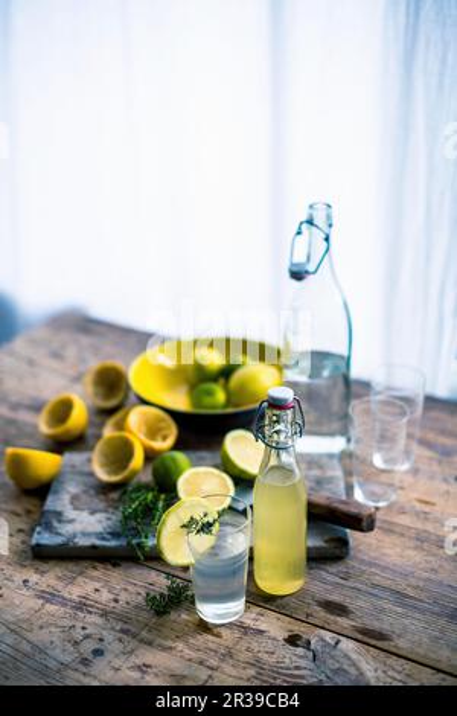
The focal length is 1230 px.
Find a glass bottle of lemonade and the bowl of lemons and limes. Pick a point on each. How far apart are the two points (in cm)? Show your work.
Glass bottle of lemonade: pixel (279, 497), depth ≈ 116.0 cm
Bowl of lemons and limes: pixel (206, 380), depth ≈ 149.6 cm
Difference across the image ≈ 12.9 cm
Depth difference = 149.6 − 116.0 = 33.6 cm
Straight-line distance = √(difference across the image² + depth difference²) = √(12.9² + 33.6²) = 36.0 cm
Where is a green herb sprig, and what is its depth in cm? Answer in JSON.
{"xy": [142, 514], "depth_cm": 126.8}
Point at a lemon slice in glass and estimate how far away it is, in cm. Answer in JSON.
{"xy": [178, 532], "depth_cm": 117.5}
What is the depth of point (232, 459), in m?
1.304
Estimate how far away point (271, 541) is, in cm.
116.8
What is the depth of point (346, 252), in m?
1.552
